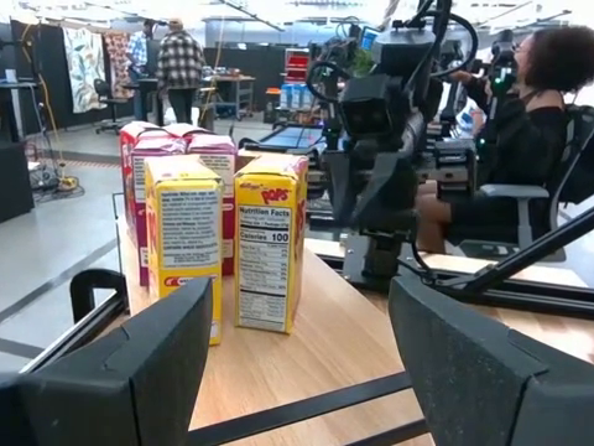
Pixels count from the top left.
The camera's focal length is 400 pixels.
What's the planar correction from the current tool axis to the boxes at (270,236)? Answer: left 1.1 cm, down 4.5 cm
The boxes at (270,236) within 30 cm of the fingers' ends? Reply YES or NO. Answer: YES
